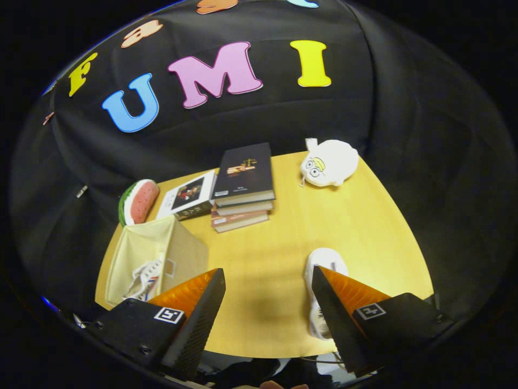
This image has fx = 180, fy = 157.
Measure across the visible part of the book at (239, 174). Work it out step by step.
Physical size ≈ 15.9 cm
Edge pixels: (217, 177), (271, 170)
Size in pixels = √((271 − 217)² + (177 − 170)²) = 54 px
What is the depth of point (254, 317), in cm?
31.3
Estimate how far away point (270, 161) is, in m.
0.516
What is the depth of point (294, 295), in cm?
33.8
